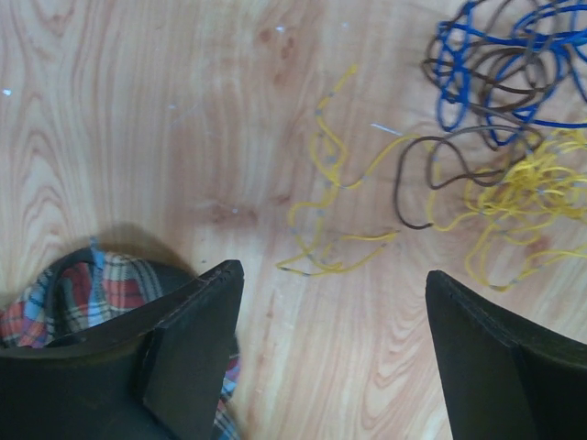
Would the gripper have to move left or right to meet the plaid cloth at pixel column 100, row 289? Answer: Left.
What's the approach distance from the fingertips to the plaid cloth, in inches? Answer: 0.8 inches from the fingertips.
